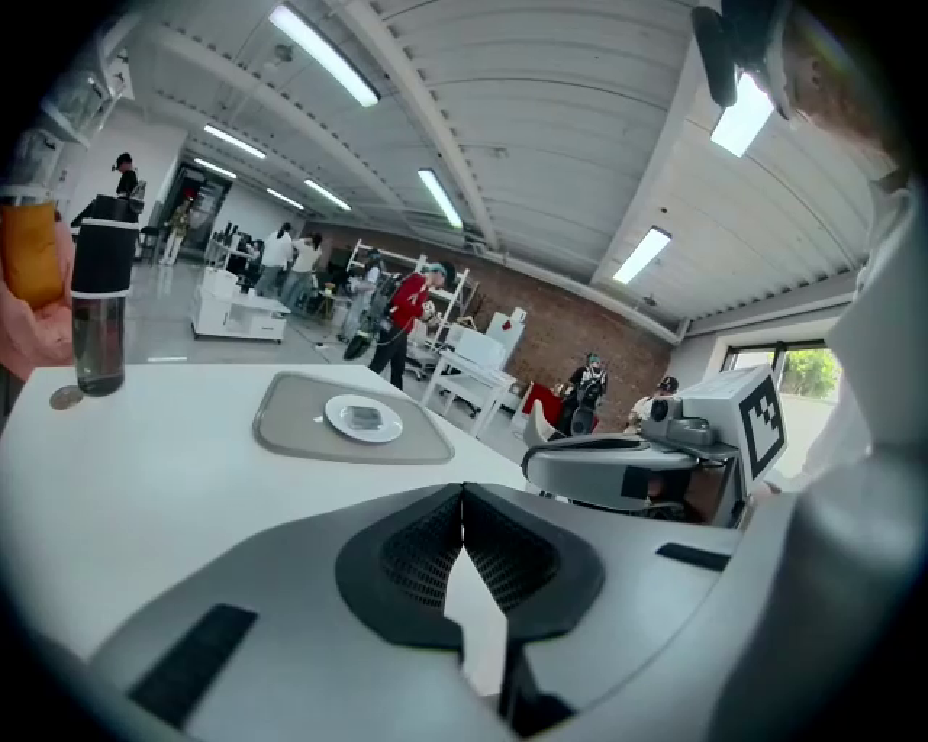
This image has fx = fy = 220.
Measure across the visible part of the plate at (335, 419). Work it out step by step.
True size ≈ 15.5 cm
Edges: (324, 406), (400, 432)
Size in pixels = sqrt((400 - 324)^2 + (432 - 406)^2) = 80 px
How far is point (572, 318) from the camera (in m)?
3.618
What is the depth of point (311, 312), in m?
3.742
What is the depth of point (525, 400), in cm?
335.1
